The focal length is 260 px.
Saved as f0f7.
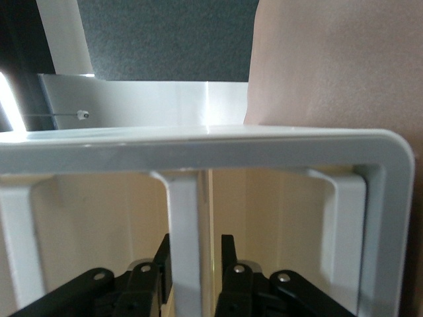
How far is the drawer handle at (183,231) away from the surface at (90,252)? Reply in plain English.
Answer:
Estimated: 80 mm.
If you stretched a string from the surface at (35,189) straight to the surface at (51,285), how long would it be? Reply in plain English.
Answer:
Close to 44 mm.
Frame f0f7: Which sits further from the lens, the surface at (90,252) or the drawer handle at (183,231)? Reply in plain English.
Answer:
Farther: the surface at (90,252)
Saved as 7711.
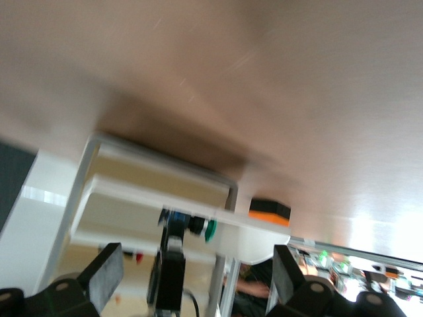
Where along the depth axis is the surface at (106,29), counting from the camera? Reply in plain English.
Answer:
Its depth is about 173 mm.
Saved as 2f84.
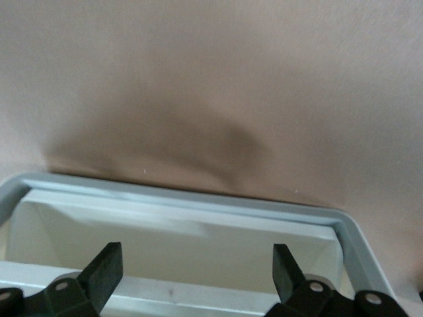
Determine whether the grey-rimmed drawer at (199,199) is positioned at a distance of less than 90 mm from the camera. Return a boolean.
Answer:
False
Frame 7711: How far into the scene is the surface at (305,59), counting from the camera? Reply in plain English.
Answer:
Approximately 159 mm.
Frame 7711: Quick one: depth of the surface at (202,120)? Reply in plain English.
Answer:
About 275 mm from the camera.
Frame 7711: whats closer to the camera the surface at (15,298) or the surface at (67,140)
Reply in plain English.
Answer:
The surface at (15,298), it seems.
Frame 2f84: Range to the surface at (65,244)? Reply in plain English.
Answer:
The depth is 233 mm.
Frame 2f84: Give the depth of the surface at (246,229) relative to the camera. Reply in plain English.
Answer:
204 mm, roughly.
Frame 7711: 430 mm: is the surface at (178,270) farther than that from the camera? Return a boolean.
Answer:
False
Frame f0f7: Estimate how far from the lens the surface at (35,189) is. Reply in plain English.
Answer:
Depth: 103 mm.
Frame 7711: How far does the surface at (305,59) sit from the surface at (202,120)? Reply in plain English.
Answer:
Close to 137 mm.
